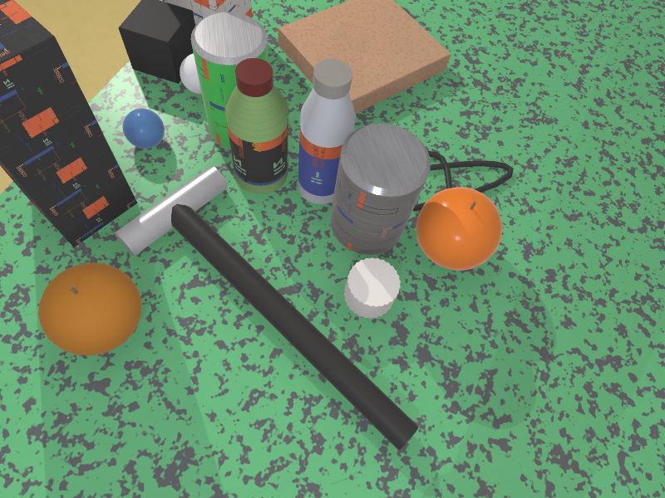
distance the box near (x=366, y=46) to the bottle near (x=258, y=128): 235 millimeters
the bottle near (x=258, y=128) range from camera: 408 millimeters
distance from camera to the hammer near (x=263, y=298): 414 millimeters
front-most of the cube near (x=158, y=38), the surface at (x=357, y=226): The surface at (x=357, y=226)
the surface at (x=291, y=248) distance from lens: 467 millimeters
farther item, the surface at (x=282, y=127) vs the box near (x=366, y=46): The box near (x=366, y=46)
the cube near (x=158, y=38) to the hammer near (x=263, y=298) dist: 301 millimeters
